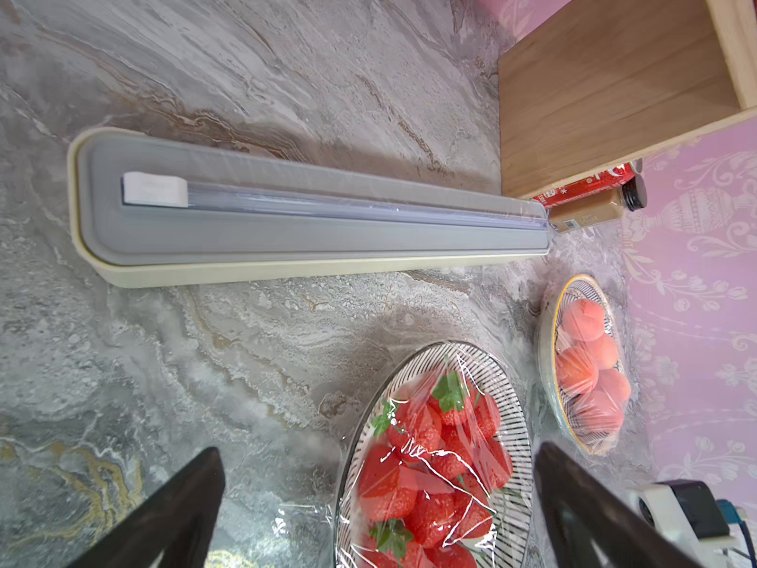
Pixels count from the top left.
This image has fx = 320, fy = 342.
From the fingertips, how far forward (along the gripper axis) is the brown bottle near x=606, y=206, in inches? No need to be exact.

Roughly 13 in ahead of the tips.

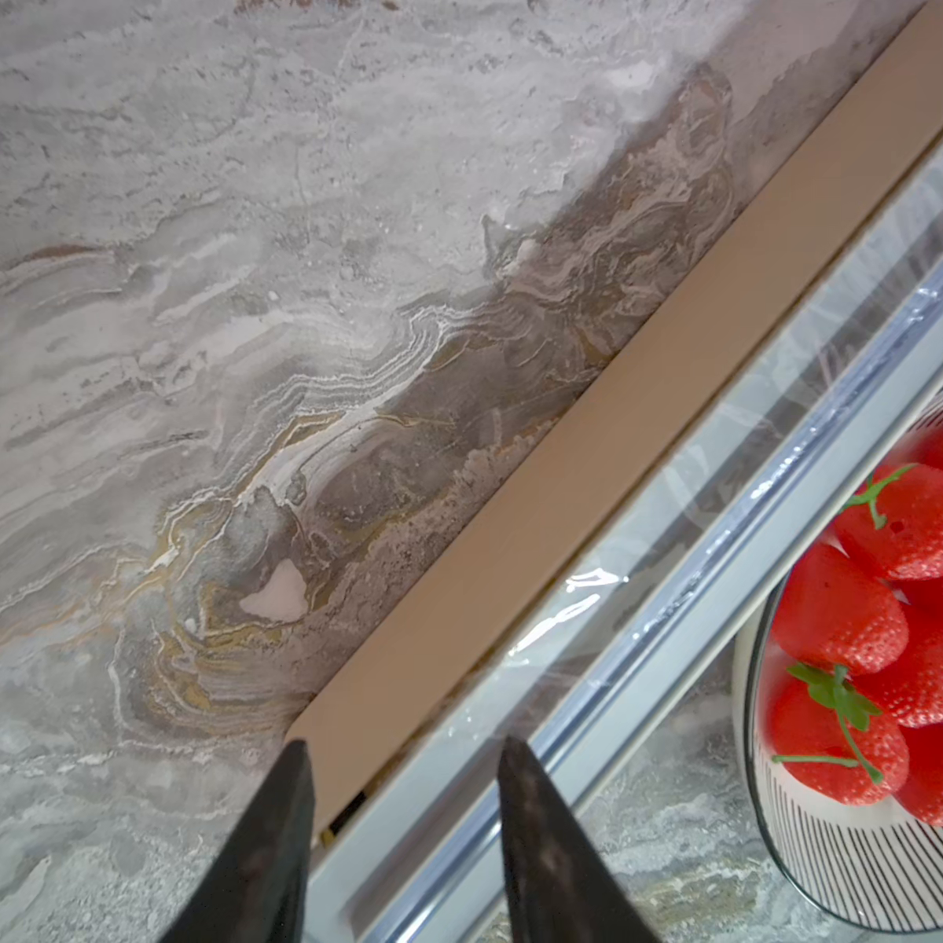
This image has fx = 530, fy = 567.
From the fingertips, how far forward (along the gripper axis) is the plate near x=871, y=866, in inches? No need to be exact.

Roughly 2 in ahead of the tips.

